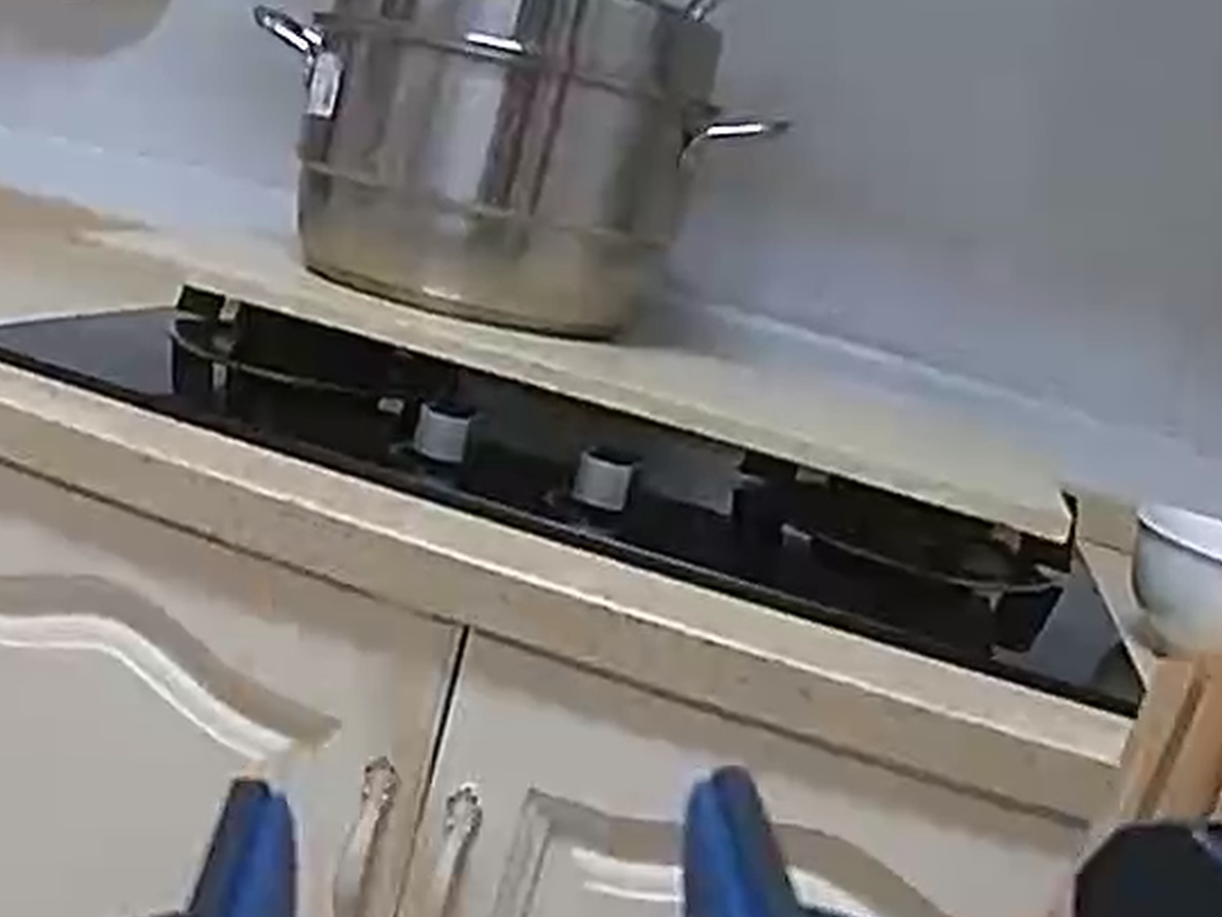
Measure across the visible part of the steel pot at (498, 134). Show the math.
True size ≈ 28.8 cm
Edges: (299, 181), (712, 88)
Size in pixels = √((712 - 299)² + (181 - 88)²) = 423 px
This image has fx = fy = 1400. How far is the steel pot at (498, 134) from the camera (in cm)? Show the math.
Distance = focal length · true size / size in pixels = 1400 · 28.8 / 423 = 95.3 cm
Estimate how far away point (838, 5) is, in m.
1.131
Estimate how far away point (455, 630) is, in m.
0.704
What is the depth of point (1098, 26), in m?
1.058
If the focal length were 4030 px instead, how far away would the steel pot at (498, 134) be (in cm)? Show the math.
Distance = focal length · true size / size in pixels = 4030 · 28.8 / 423 = 274.4 cm
